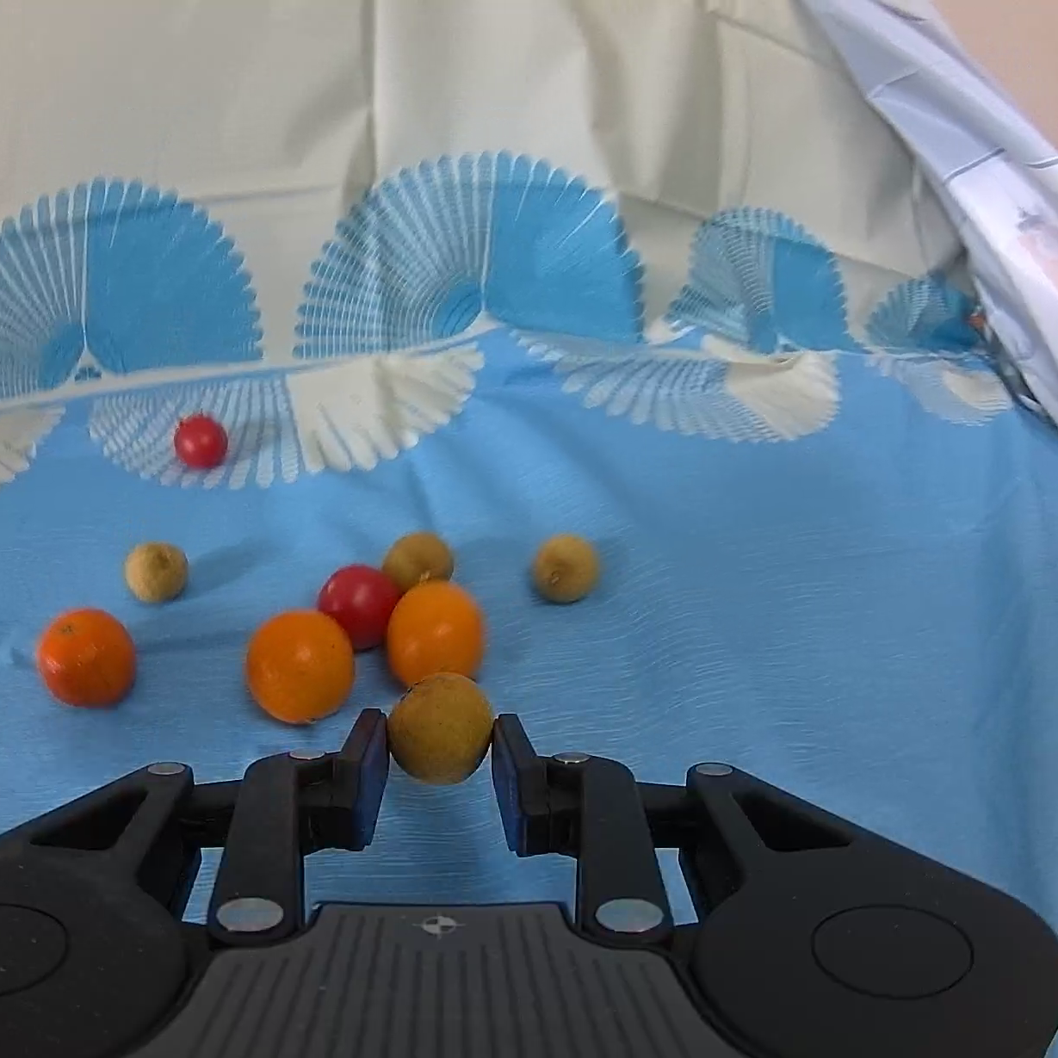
If both were the same real size, which would look bigger in the photo: the small tan-brown longan at 441,728 or the red fruit at 359,603? The small tan-brown longan.
A card covers exactly one half of the image, left or right. Which half must it be if the red fruit at 359,603 is showing? Right.
Moving straight from the camera at a steady speed, which of the brown longan at 419,559 or the small tan-brown longan at 441,728 would be reached sooner? The small tan-brown longan.
